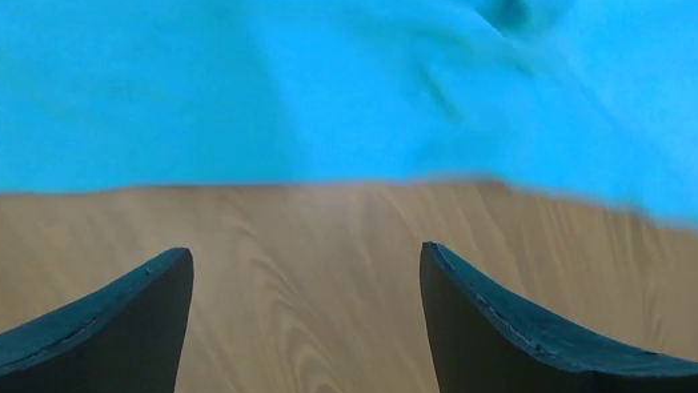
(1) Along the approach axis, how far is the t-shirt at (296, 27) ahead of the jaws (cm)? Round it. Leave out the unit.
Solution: 13
